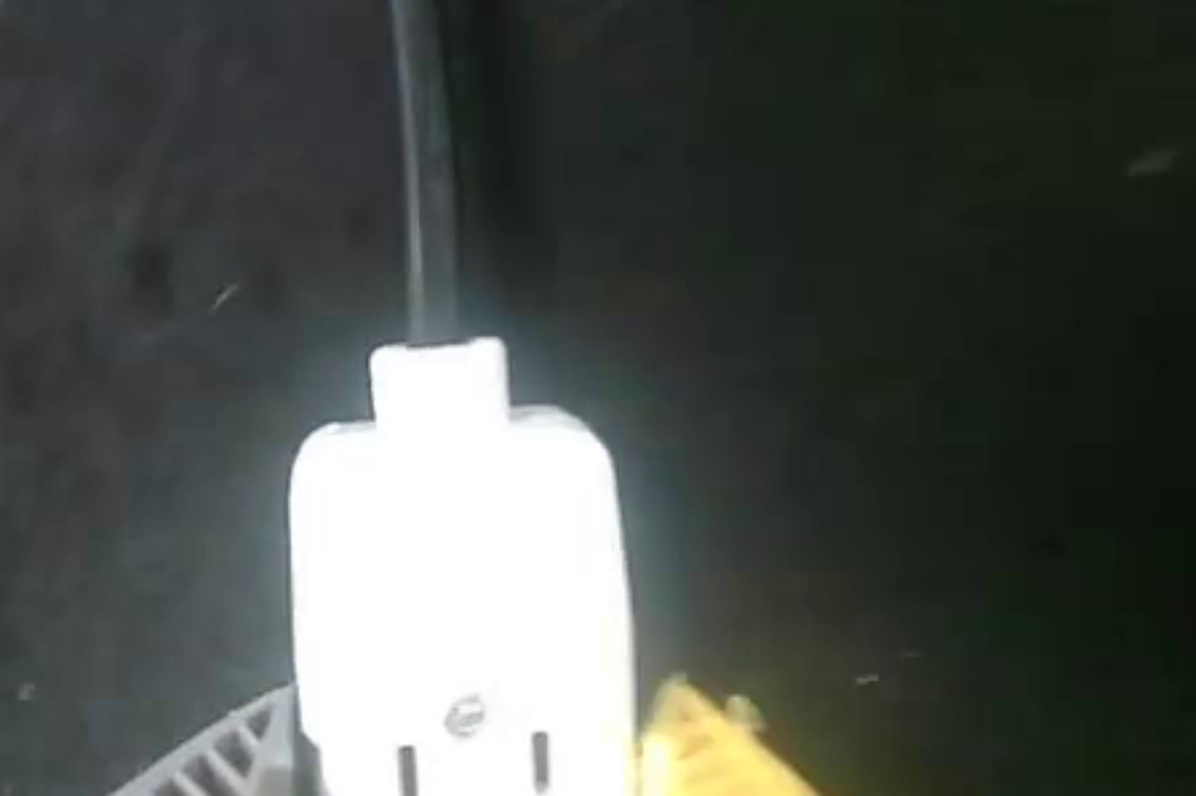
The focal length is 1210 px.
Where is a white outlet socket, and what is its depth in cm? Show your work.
Position in the image: (460, 655)
Opposite edges: (298, 456), (593, 433)
Size in pixels = √((593 − 298)² + (456 − 433)²) = 296 px
Physical size ≈ 2.7 cm
Distance from the camera = focal length × physical size / size in pixels = 1210 × 2.7 / 296 = 11.0 cm
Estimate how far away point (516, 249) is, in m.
0.118
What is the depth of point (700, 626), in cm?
13.0
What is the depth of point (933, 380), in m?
0.122
